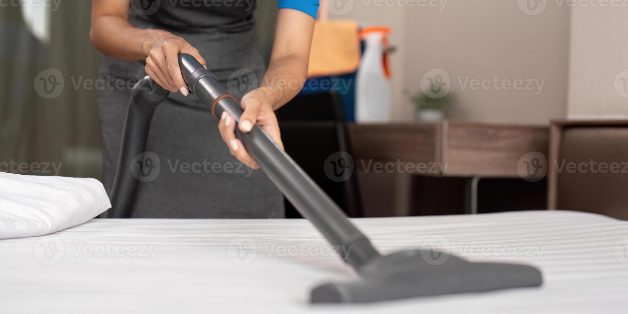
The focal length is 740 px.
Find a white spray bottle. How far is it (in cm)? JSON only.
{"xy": [373, 79], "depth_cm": 235.2}
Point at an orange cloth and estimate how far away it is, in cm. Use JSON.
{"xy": [334, 48], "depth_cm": 232.7}
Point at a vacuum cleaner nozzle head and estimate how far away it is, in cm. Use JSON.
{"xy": [424, 278], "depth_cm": 78.8}
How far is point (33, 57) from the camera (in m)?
2.027
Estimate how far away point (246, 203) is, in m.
1.482
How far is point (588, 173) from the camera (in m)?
1.495
